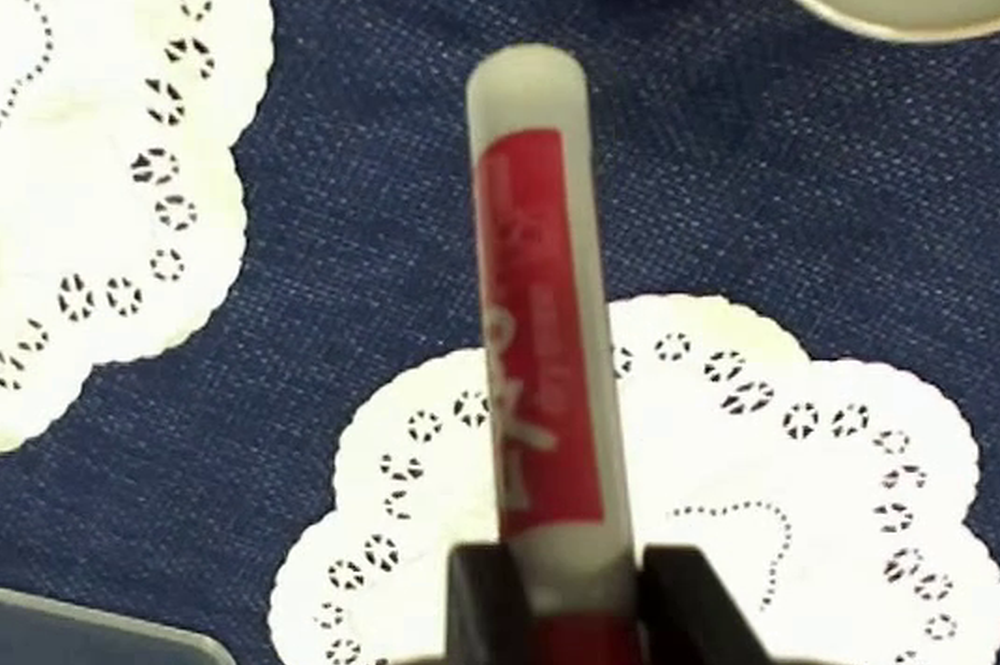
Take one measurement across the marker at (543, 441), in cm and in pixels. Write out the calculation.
Actual size ≈ 1.6 cm
Edges: (494, 447), (618, 434)
Size in the image = sqrt((618 - 494)^2 + (447 - 434)^2) = 125 px
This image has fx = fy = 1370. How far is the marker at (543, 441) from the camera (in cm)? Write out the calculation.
Distance = focal length * actual size / size in the image = 1370 * 1.6 / 125 = 17.5 cm
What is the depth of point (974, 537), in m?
0.461
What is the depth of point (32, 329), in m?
0.427
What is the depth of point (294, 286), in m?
0.418
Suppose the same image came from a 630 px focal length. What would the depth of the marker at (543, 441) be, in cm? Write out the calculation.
Distance = focal length * actual size / size in the image = 630 * 1.6 / 125 = 8.1 cm
